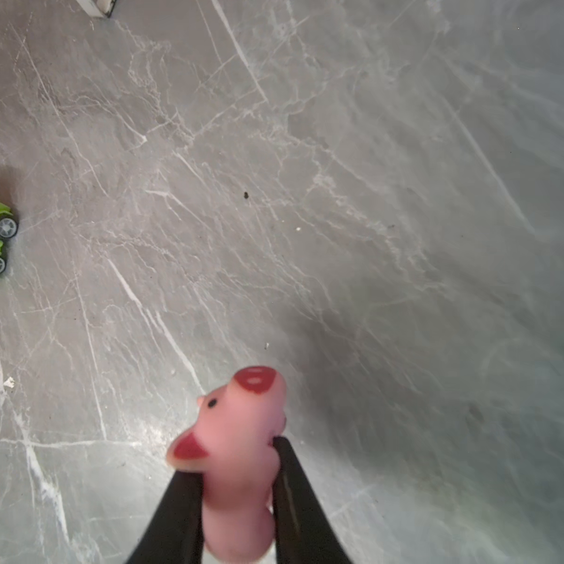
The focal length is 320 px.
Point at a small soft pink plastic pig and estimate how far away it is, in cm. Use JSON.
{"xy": [225, 449], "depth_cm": 7.7}
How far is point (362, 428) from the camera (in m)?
0.131
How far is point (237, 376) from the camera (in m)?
0.087
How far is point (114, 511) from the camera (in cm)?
15.7
